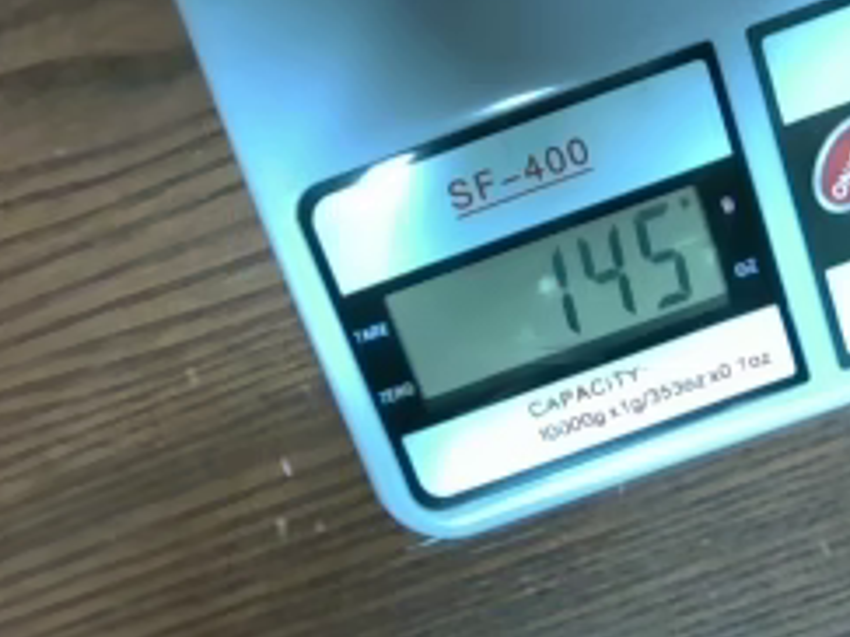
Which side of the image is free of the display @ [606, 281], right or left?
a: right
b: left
b
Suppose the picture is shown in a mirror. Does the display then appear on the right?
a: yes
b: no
b
